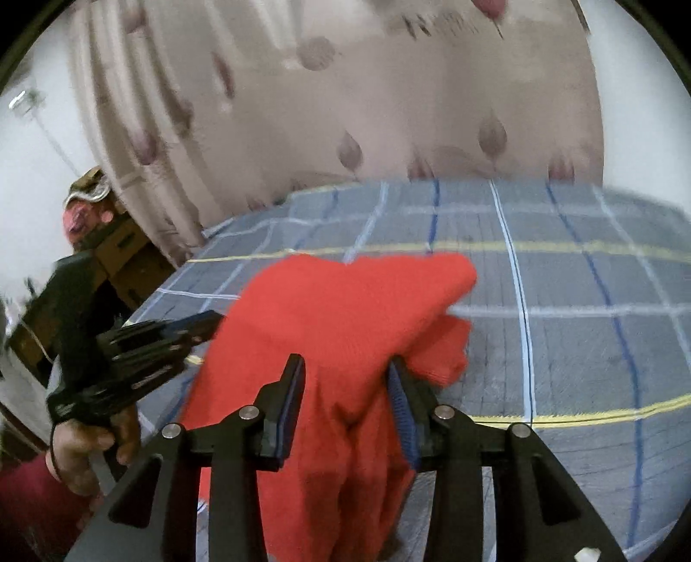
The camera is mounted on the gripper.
**Question:** Depth estimate for the point at <335, 87>, please. Measure in mm. A rough figure will do. Tell me briefly.
**Answer:** Maybe 391 mm.

**Question:** What is the distance between the point at <335, 87> and the point at <235, 142>, measured point to point in mm? A rough figure will do. Tell me briefly.
**Answer:** Close to 282 mm.

**Question:** Tell me the distance from the camera to the point at <529, 290>. Measure in mm. A rough figure will do. Tell me briefly.
**Answer:** The camera is 211 mm from the point at <529, 290>.

**Question:** Quick one: depth of the point at <491, 425> in mm? A rough figure will do. Tell me briefly.
**Answer:** Depth: 134 mm.

